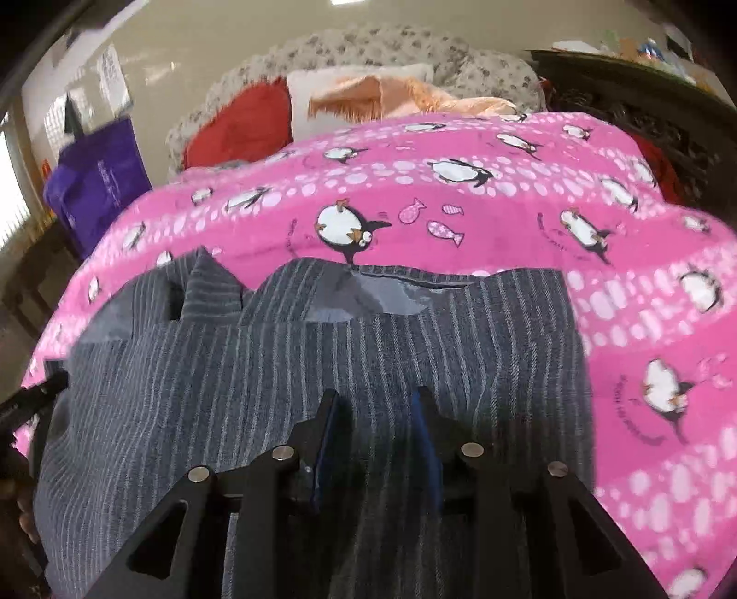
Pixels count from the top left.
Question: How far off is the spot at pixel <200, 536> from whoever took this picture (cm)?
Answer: Around 4.2 cm.

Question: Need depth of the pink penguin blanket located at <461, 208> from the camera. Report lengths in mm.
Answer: Maybe 179 mm.

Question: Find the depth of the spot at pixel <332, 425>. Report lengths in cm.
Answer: Somewhere near 9.6 cm.

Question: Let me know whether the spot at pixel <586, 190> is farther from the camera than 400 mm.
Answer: Nope.

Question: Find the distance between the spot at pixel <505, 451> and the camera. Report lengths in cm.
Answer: Around 9.1 cm.

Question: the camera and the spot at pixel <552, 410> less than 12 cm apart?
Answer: Yep.

